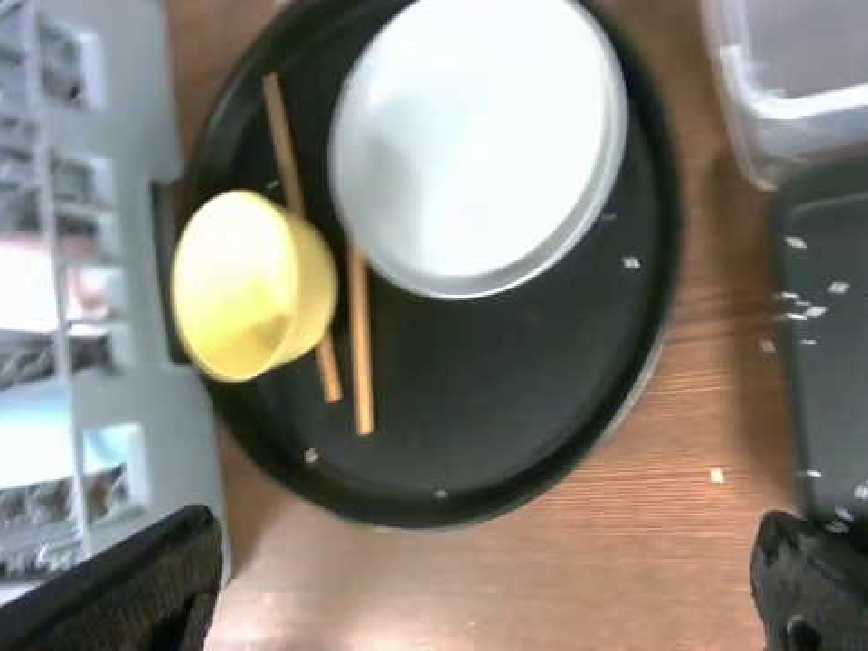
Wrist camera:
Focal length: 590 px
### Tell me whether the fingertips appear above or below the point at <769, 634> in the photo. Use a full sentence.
The fingertips appear above the point at <769, 634> in the photo.

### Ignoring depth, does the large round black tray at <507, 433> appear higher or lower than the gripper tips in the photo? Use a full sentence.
In the photo, the large round black tray at <507, 433> appears higher than the gripper tips.

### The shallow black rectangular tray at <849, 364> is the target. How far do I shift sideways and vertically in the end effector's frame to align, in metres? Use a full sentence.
To center the shallow black rectangular tray at <849, 364> on the tool axis, the gripper moves 0.176 m right and 0.063 m down.

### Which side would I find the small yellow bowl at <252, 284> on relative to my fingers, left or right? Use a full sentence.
The small yellow bowl is positioned to the gripper's left.

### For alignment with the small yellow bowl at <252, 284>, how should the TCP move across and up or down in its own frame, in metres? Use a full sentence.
To line the gripper up with the small yellow bowl at <252, 284> in its own frame, it should move 0.170 m left and 0.079 m down.

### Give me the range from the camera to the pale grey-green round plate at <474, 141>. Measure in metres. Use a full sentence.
The pale grey-green round plate lies at roughly 0.361 m from the camera.

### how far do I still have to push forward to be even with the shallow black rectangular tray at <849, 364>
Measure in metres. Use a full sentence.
For the fingertips to be even with the shallow black rectangular tray at <849, 364>, the arm must advance 0.178 m.

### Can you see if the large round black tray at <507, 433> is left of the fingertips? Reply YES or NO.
NO

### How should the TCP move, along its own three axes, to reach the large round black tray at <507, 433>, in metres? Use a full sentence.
The TCP reaches the large round black tray at <507, 433> after a tool-frame translation of 0.013 m right, 0.134 m down and 0.222 m forward.

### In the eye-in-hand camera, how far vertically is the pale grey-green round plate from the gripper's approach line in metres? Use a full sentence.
According to the wrist camera, the pale grey-green round plate sits relative to the claw's center line at 0.023 m up.

